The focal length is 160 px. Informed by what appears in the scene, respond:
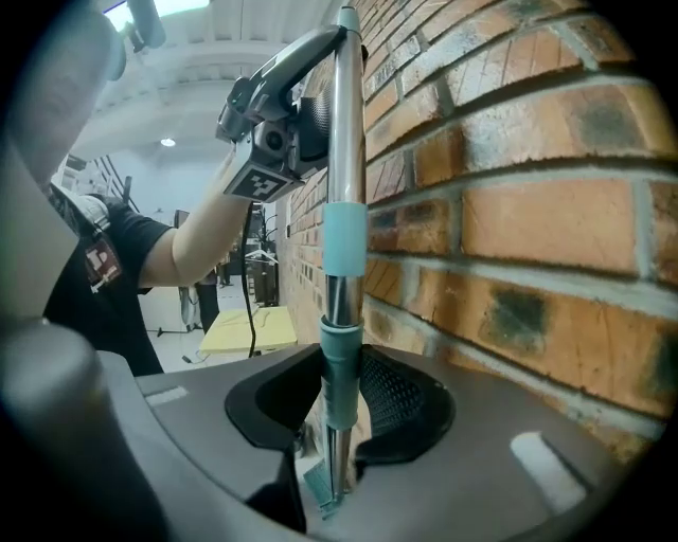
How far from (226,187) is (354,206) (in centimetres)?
13.7

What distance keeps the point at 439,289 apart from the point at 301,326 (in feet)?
2.521

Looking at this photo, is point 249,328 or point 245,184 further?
point 249,328

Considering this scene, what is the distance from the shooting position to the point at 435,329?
123mm

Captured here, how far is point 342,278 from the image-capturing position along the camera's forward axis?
8.7 centimetres

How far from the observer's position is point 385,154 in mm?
170

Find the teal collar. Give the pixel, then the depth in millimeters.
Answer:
(337, 359), 96 millimeters

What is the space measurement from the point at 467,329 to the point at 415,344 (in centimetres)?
6.0

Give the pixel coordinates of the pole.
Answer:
(344,159)

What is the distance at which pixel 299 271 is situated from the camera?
758 millimetres

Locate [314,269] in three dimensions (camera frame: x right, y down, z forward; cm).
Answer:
(-8.3, 0.2, 49.7)

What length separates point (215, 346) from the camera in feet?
2.530

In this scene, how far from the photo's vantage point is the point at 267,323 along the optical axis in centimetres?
114.0

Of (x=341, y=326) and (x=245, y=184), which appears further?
(x=245, y=184)

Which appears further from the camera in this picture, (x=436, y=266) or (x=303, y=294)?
(x=303, y=294)

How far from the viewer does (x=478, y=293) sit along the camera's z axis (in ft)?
0.301

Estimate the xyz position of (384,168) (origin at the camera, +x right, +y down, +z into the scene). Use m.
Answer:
(0.054, -0.124, 0.176)

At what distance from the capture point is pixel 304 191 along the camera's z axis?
61.6cm

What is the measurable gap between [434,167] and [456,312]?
12.3cm
